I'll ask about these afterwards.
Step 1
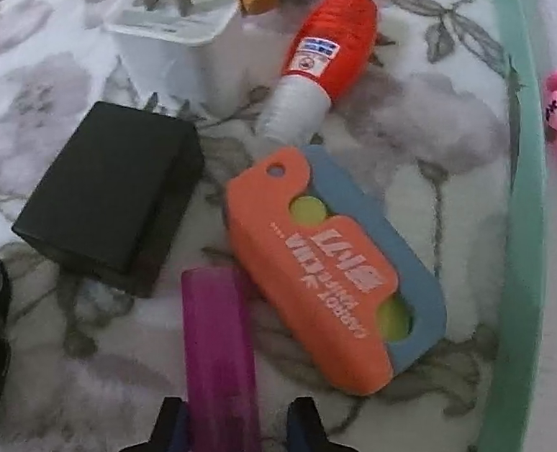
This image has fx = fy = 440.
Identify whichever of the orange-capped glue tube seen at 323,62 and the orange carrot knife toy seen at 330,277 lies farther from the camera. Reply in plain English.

Of the orange-capped glue tube seen at 323,62 and the orange carrot knife toy seen at 330,277, the one with the larger depth is the orange-capped glue tube.

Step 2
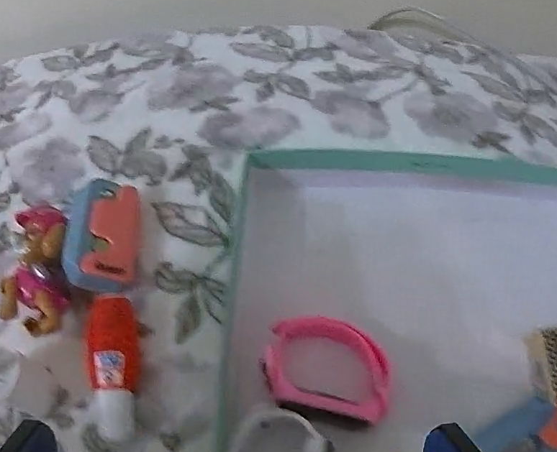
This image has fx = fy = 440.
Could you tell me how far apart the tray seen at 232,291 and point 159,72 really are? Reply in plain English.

The distance of the tray seen at 232,291 from point 159,72 is about 9.8 in.

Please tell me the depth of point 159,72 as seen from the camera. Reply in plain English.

In camera coordinates, point 159,72 has a depth of 14.7 in.

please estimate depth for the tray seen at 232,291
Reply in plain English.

In camera coordinates, the tray seen at 232,291 has a depth of 8.4 in.

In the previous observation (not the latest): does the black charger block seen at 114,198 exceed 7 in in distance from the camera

No

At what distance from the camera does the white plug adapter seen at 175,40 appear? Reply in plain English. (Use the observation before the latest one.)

The camera's distance to the white plug adapter seen at 175,40 comes out to 4.8 in.

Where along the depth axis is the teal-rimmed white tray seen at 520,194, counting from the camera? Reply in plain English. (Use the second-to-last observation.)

The camera is separated from the teal-rimmed white tray seen at 520,194 by 5.1 in.

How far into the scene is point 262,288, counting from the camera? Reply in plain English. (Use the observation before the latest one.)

The distance between the lens and point 262,288 is 4.9 in.

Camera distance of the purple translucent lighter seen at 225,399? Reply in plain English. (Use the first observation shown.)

As far as I can tell, the purple translucent lighter seen at 225,399 is 4.5 in from the camera.

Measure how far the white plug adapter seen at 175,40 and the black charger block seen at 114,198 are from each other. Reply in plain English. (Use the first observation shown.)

distance from the white plug adapter seen at 175,40 to the black charger block seen at 114,198 is roughly 2.0 in

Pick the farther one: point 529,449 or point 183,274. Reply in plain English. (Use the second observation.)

Of point 529,449 and point 183,274, the one farther from the camera is point 183,274.

